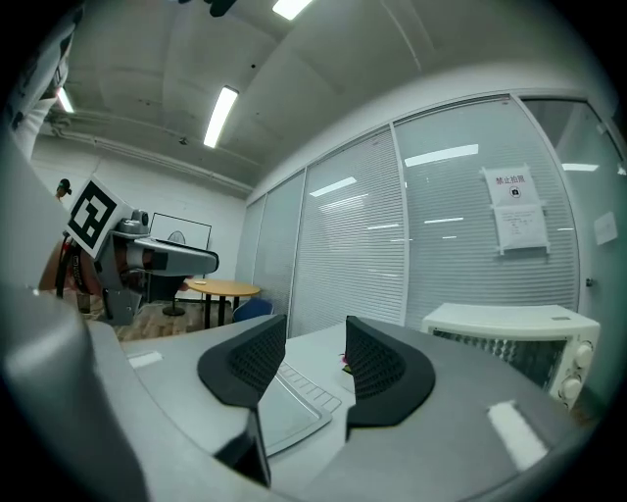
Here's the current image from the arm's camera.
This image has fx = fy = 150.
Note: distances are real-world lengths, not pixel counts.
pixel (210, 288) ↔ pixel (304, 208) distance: 138 centimetres
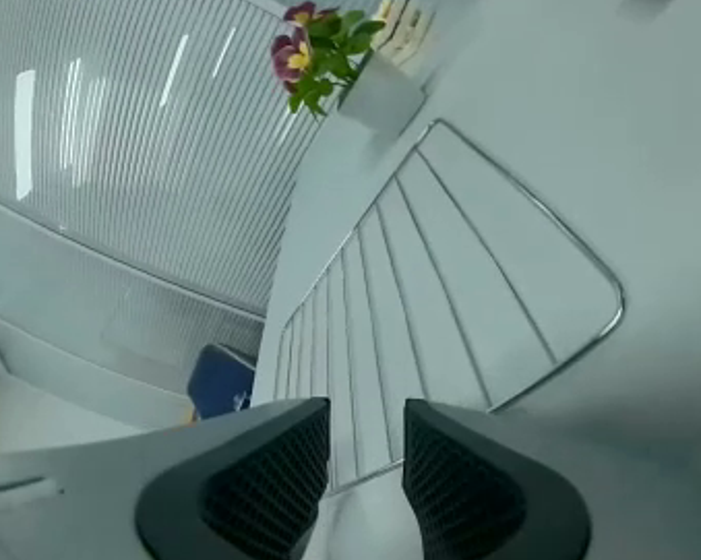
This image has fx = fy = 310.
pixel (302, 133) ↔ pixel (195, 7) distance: 43 centimetres
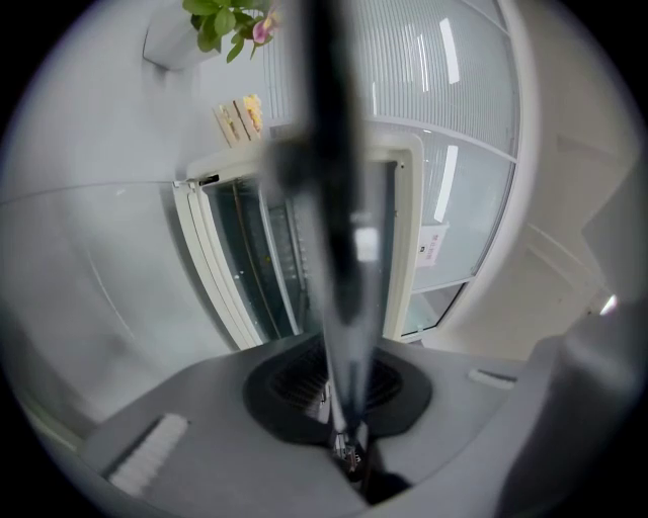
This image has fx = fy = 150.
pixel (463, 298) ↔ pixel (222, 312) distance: 201 centimetres
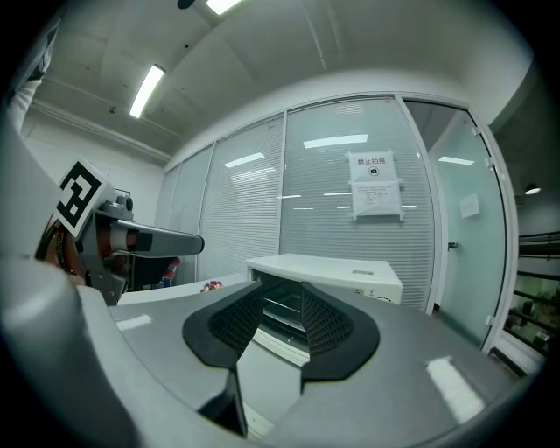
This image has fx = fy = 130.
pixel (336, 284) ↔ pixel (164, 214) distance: 292 centimetres
